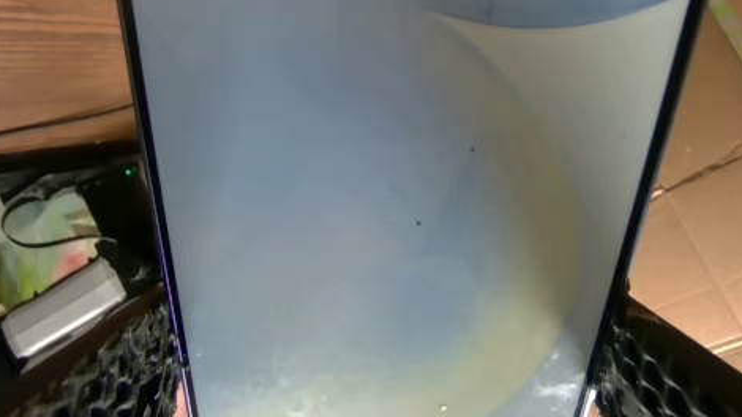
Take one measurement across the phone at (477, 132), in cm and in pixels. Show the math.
True size ≈ 7.1 cm
Edge pixels: (141, 132), (665, 132)
Size in pixels = 665 - 141 = 524 px
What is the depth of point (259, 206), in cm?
7.4
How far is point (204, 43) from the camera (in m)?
0.065
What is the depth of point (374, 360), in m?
0.085
